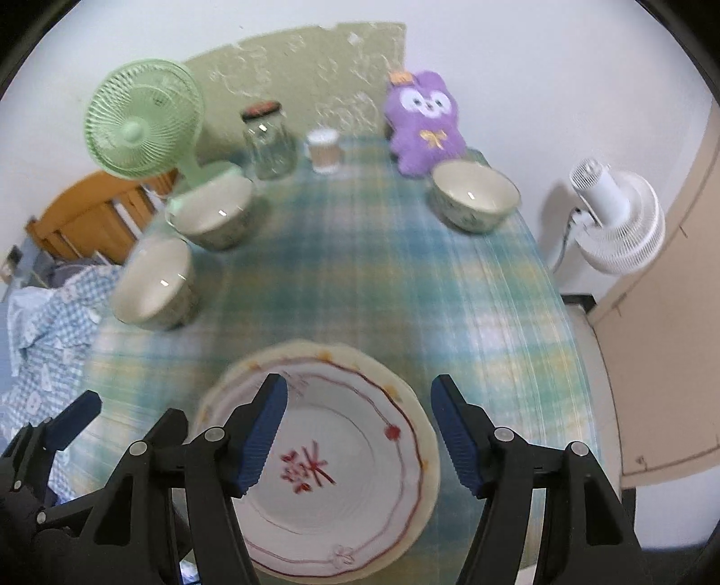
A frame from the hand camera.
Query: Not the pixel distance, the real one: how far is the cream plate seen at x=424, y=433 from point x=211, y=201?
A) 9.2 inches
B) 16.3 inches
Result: B
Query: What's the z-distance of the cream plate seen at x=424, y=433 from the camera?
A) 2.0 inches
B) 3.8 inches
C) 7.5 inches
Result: C
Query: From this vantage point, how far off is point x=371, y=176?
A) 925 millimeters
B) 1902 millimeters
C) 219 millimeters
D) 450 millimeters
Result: D
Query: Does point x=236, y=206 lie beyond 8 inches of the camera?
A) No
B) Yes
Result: B
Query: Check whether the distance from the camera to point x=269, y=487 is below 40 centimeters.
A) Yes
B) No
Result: A
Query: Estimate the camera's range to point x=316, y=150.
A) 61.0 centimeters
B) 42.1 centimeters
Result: B
